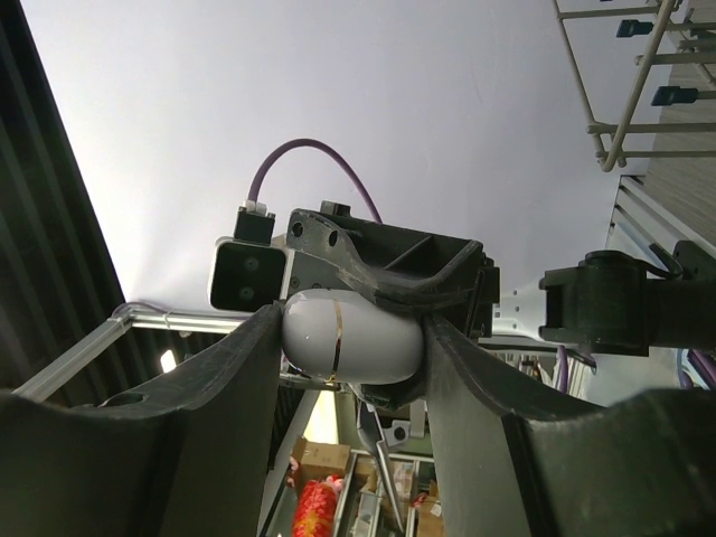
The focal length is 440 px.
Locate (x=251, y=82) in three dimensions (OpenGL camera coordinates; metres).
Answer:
(-0.164, 0.281, -0.658)

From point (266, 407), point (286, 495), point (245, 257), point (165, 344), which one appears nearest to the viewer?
point (266, 407)

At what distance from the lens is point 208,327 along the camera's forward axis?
862mm

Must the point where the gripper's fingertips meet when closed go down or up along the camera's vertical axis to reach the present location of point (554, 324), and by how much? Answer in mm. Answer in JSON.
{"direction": "down", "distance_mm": 34}

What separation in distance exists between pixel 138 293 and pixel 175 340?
217.9 cm

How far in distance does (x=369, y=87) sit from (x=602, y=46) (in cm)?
31.0

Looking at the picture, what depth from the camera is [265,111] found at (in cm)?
67.5

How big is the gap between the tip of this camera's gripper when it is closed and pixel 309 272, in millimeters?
95

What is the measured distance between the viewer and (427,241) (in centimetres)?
19.8

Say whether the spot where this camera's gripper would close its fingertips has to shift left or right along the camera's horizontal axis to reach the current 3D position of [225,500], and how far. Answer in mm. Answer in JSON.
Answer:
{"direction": "left", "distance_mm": 23}

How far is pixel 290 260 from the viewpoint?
0.26 m

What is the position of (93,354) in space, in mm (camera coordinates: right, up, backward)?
(-504, -163, -821)

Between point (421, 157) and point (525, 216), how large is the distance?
188mm

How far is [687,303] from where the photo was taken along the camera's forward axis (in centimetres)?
36.6

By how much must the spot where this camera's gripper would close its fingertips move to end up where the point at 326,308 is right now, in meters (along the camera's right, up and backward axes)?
(-0.007, 0.006, 0.017)

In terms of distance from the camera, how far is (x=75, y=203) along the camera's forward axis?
7.106ft

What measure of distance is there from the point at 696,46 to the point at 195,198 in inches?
27.56

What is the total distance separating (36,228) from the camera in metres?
1.98

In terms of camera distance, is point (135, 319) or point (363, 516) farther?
point (363, 516)

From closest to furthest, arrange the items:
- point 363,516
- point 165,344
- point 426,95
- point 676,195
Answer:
point 676,195 < point 426,95 < point 165,344 < point 363,516

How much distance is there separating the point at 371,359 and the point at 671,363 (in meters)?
0.49

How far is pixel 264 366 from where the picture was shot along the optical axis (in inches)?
4.49

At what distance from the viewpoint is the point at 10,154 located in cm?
185.8

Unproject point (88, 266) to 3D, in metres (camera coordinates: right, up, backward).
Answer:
(-1.410, 0.006, -2.260)

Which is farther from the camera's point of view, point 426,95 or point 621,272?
point 426,95

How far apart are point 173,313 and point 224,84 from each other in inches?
18.35

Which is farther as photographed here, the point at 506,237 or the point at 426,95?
the point at 506,237
